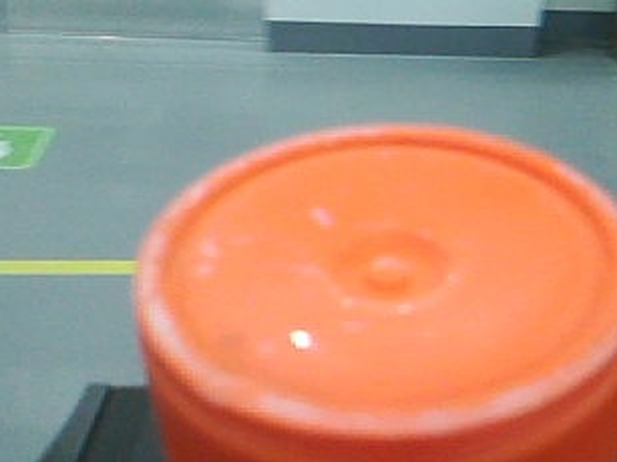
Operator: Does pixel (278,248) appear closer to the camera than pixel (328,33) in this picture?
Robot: yes
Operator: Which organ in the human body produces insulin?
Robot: The pancreas.
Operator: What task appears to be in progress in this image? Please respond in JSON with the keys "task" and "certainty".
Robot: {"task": "approaching or inspecting an object at close range", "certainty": "low"}
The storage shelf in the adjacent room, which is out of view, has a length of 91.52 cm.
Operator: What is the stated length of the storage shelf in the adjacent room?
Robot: The storage shelf is stated to be 91.52 cm long.
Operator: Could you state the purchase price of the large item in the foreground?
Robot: The photo cannot show that.
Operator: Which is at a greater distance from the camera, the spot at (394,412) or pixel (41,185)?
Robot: pixel (41,185)
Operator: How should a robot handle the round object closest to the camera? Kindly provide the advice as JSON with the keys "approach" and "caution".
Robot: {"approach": "Confirm that the gripper can open wide enough, then grip the sides evenly and keep the object upright.", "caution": "Move slowly, as the smooth surface may be slippery and the contents and weight are unknown."}
